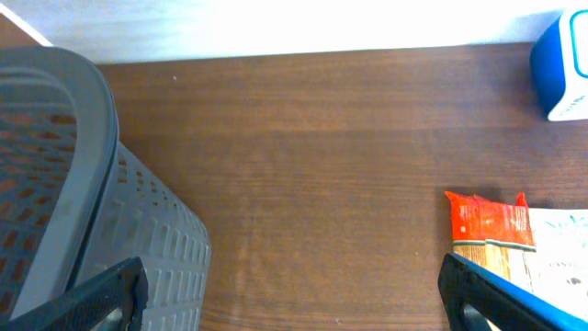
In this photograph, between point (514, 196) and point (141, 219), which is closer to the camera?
point (141, 219)

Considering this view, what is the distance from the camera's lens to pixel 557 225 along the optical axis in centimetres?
33.2

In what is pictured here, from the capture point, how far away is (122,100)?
0.520 m

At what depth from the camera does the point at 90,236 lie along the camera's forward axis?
139 millimetres

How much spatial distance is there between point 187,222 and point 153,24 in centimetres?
35.1

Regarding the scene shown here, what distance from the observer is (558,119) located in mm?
407

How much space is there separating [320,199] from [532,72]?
1.219ft

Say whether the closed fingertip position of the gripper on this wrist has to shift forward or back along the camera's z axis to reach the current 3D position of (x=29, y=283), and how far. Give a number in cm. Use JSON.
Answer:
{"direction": "forward", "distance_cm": 3.0}

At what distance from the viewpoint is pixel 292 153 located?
44.3 centimetres

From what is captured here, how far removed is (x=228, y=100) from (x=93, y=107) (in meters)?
0.341

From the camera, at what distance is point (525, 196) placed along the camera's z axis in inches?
14.96

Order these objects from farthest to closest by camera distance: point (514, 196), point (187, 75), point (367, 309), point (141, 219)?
point (187, 75), point (514, 196), point (367, 309), point (141, 219)

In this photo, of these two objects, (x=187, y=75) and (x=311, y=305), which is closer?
(x=311, y=305)

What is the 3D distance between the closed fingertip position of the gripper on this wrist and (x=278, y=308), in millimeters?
305

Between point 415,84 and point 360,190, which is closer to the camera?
point 360,190

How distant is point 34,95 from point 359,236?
34.9 cm

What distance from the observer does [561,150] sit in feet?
1.301

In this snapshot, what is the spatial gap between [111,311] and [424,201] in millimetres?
384

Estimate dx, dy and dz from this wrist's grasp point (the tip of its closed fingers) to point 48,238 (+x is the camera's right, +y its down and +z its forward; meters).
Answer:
(-0.110, -0.001, 0.038)

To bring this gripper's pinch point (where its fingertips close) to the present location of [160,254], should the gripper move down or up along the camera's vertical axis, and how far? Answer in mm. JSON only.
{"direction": "down", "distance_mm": 37}

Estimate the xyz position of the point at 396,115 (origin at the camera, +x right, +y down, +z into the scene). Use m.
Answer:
(0.151, -0.076, 0.446)

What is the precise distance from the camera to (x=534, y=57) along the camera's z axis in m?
0.432

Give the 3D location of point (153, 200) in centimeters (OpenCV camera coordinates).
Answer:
(-11.0, 2.7, 23.2)

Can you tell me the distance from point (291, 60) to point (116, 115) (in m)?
0.387

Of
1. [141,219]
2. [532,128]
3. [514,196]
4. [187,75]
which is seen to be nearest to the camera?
[141,219]

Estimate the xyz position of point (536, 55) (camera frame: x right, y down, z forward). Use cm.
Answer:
(35.0, -16.1, 42.8)

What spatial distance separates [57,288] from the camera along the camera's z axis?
12.5 cm
